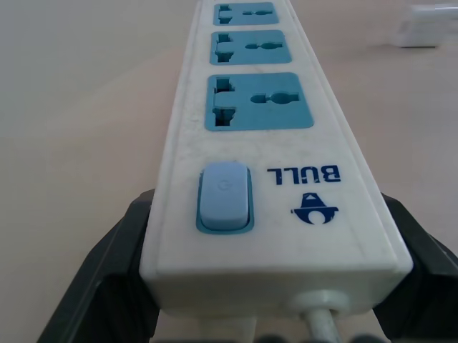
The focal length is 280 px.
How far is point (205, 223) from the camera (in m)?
0.061
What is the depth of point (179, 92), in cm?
9.8
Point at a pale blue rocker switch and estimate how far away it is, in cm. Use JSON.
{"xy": [225, 196], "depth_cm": 6.4}
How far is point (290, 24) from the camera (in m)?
0.130
